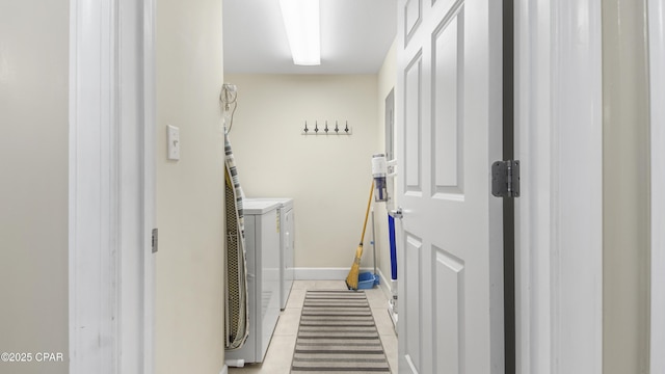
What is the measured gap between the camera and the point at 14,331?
778mm

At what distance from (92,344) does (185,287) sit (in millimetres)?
563

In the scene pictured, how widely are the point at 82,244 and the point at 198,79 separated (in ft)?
2.98

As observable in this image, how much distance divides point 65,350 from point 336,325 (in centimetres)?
211

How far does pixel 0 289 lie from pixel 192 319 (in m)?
0.70

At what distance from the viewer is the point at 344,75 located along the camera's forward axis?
398cm

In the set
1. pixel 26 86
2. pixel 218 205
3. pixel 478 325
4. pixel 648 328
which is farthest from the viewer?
pixel 218 205

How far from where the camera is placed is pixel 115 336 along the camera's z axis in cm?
76

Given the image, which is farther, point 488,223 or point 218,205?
point 218,205

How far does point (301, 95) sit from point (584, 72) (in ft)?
11.5

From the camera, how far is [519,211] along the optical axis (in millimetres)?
801

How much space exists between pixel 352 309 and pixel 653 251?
2635 mm

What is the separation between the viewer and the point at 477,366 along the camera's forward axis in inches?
37.6

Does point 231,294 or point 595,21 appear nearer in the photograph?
point 595,21

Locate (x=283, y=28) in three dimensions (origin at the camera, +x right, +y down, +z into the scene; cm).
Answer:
(-38, -121, 283)

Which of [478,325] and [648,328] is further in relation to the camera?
[478,325]

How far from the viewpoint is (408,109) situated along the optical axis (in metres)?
1.55

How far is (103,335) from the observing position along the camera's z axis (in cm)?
75

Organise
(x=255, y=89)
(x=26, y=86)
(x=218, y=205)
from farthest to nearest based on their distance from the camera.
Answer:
(x=255, y=89)
(x=218, y=205)
(x=26, y=86)

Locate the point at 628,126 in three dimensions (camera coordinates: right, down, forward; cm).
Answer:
(51, -10, 64)

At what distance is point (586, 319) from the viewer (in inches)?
26.1

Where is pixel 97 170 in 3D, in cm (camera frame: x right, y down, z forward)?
(-47, -3, 74)

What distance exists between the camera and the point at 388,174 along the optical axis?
10.4 ft
